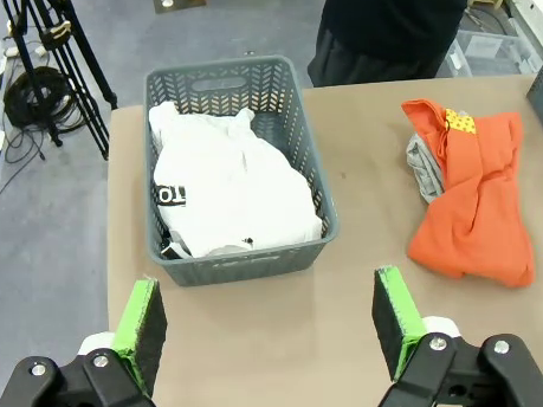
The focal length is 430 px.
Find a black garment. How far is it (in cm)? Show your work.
Location: (335, 66)
Opposite edges: (316, 54), (419, 77)
Size in pixels = sqrt((419 - 316)^2 + (77 - 54)^2) = 106 px
Real size: about 26.8 cm
Depth = focal length * real size / size in pixels = 430 * 26.8 / 106 = 108.7 cm
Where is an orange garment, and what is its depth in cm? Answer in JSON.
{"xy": [472, 233], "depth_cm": 55.1}
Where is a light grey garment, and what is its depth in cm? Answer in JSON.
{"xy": [427, 173], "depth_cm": 64.6}
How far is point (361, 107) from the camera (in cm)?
75.8
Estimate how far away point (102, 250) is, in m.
1.468
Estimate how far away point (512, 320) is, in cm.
54.4
